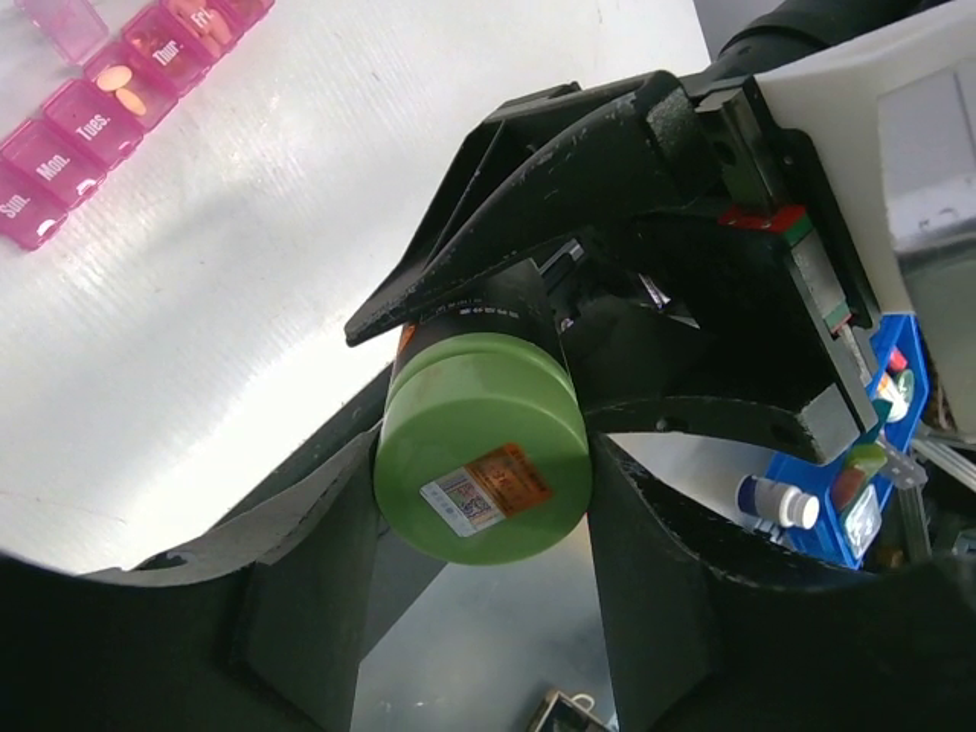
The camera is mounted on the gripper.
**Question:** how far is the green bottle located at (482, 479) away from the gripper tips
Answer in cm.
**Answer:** 2 centimeters.

